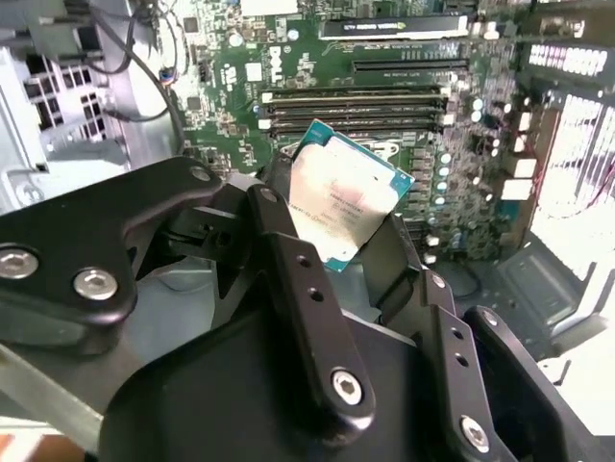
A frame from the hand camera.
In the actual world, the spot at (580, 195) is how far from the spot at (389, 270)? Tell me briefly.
approx 33cm
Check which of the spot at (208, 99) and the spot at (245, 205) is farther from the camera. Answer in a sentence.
The spot at (208, 99) is the farther one.
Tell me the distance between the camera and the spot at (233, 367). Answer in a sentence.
The camera is 7cm from the spot at (233, 367).
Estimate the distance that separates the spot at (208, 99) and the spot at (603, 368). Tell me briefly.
Somewhere around 35cm.
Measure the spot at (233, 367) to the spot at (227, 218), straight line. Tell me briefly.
Somewhere around 5cm.
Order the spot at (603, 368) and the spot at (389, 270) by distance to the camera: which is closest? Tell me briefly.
The spot at (389, 270), it seems.
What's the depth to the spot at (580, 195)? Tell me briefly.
37cm, roughly.
